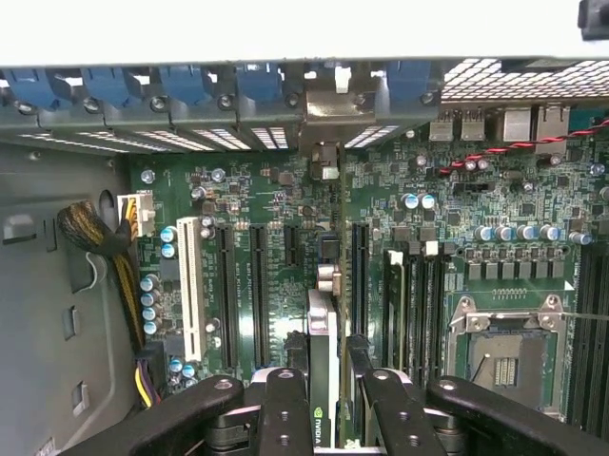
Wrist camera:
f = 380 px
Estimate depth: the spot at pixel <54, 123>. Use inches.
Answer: 4.5in
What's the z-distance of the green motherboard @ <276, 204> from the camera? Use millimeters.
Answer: 227mm
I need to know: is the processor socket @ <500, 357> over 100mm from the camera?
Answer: yes
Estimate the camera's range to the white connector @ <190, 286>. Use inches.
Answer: 8.8in
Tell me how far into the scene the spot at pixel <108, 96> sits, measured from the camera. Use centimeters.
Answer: 10.3cm
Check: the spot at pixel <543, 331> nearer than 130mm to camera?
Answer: no
